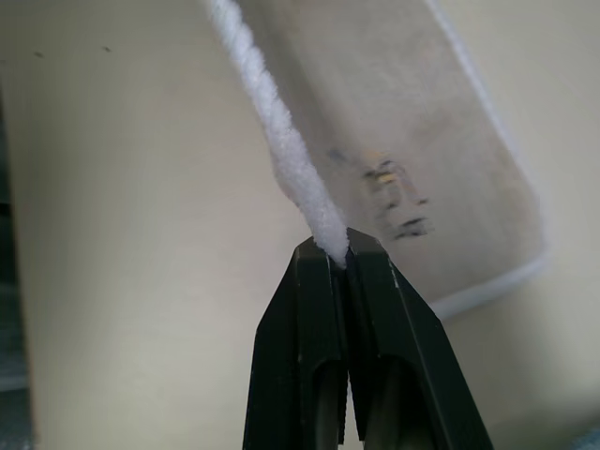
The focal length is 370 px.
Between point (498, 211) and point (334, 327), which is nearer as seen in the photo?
point (334, 327)

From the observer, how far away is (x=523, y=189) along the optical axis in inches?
8.89

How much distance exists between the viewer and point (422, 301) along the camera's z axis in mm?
69

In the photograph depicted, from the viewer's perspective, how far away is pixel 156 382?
16.5 centimetres

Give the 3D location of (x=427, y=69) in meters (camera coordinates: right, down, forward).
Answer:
(0.088, -0.103, 0.245)

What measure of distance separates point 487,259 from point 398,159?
7.5cm

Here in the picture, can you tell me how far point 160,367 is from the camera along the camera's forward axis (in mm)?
167

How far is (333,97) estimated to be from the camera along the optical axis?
228mm

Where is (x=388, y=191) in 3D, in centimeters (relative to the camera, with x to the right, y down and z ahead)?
(5.4, -1.9, 21.2)

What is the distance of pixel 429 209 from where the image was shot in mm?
212

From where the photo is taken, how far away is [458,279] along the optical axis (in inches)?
7.88

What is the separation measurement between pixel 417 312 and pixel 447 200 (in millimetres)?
166

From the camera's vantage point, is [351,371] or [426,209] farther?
[426,209]

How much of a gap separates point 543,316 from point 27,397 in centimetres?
25.8

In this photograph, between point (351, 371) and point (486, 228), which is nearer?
point (351, 371)

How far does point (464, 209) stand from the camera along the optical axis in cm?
21.5

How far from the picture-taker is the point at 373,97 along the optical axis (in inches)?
9.15

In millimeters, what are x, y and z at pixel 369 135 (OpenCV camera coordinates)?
(45, -54, 223)

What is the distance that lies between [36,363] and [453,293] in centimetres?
20.5

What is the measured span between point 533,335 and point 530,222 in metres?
0.065

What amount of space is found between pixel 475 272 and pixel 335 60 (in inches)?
6.10
